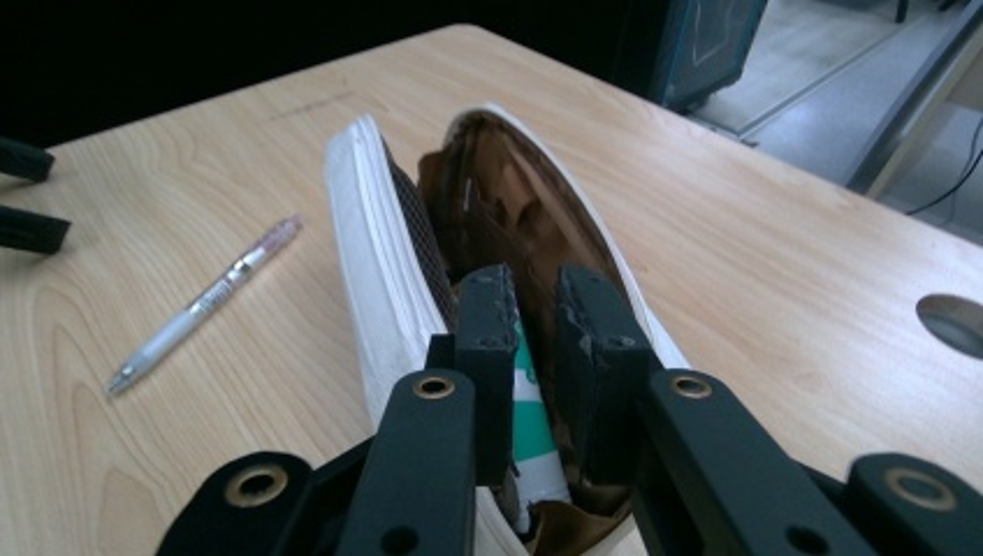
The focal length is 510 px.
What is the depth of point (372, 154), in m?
0.206
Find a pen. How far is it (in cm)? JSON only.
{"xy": [214, 297], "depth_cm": 28.5}
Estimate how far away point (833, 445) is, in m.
0.233
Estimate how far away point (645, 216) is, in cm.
35.0
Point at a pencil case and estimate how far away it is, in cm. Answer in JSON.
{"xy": [497, 209], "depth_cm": 25.2}
